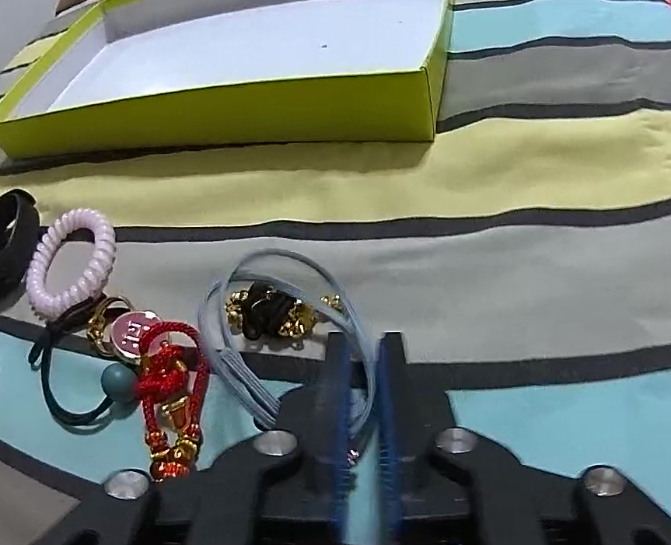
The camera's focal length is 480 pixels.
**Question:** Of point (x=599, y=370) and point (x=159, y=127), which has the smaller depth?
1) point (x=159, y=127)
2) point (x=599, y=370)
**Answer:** 2

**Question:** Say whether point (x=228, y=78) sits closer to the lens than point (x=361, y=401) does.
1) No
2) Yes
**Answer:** 1

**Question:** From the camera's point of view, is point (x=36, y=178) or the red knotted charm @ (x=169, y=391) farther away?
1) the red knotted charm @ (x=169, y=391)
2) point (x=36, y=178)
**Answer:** 2

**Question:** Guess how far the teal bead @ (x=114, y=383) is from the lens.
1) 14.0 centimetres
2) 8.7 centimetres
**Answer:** 1

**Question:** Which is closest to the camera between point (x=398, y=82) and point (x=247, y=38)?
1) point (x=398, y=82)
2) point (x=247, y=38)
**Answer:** 1

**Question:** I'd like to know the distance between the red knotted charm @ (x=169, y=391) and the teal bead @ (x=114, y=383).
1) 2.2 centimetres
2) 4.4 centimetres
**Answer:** 1

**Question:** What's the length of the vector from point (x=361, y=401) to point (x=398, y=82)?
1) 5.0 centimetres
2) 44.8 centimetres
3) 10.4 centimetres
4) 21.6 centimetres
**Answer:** 3

